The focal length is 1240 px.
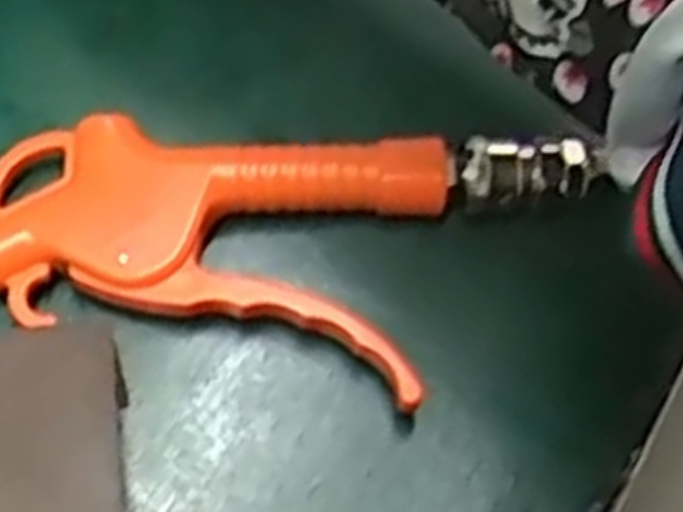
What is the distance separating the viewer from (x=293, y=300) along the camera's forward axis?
35.2 centimetres

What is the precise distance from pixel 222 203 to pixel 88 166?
0.139 feet

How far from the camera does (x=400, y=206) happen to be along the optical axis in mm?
370

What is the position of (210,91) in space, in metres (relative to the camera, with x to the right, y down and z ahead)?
(-0.042, -0.053, 0.393)

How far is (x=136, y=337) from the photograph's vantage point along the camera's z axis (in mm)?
365

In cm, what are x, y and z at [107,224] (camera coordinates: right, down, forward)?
(-6.8, -0.9, 35.6)

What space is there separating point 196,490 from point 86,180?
0.318 ft

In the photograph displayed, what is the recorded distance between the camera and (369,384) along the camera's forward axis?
0.364 metres

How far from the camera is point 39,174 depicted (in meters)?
0.379

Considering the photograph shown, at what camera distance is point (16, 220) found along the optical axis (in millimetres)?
355

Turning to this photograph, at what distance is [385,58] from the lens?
0.405 meters

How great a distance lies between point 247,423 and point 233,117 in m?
0.101

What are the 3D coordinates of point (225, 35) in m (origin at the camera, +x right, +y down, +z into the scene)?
(-0.038, -0.072, 0.399)

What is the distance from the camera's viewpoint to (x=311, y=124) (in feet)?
1.315

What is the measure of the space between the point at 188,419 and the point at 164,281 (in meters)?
0.041

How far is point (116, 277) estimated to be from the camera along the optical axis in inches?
13.74
